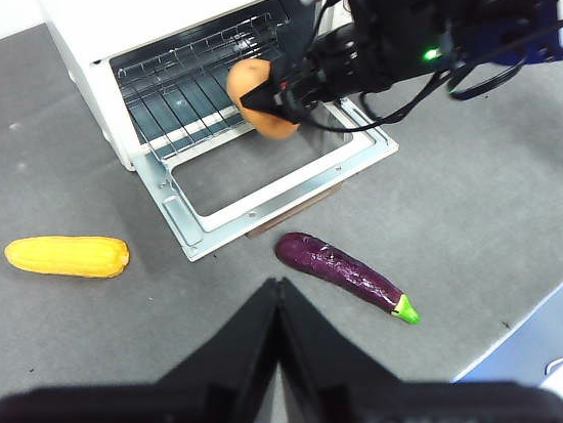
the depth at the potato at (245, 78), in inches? Approximately 19.3 in
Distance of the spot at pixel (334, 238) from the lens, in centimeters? Approximately 56.0 cm
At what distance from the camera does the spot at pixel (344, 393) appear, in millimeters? Approximately 56 mm
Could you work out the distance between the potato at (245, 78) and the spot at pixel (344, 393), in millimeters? Approximately 467 mm
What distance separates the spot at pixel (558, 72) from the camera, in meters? Approximately 0.710 m
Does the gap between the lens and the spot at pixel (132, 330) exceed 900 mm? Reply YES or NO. NO
